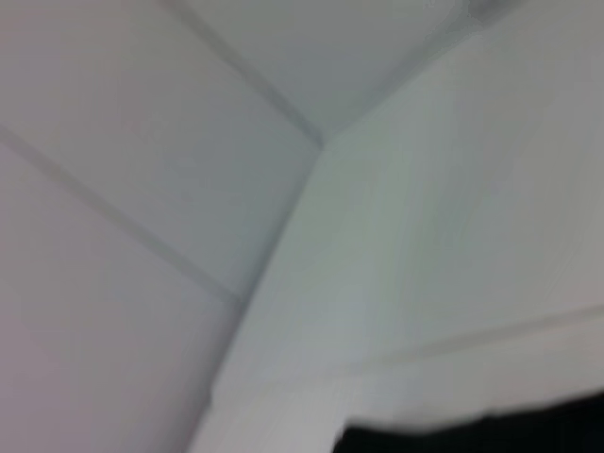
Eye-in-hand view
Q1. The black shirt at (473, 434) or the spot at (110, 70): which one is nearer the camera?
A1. Should be the black shirt at (473, 434).

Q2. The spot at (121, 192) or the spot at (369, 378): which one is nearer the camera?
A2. Should be the spot at (369, 378).

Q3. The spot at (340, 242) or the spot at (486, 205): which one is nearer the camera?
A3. Should be the spot at (486, 205).

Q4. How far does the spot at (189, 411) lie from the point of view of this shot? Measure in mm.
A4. It's 970mm away.

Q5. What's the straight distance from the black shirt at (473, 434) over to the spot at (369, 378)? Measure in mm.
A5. It's about 172mm.

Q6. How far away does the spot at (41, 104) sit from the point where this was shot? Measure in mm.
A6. 961mm.

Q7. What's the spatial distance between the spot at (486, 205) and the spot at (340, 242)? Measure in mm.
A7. About 295mm.

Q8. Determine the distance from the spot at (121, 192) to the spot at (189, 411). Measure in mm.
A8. approx 394mm

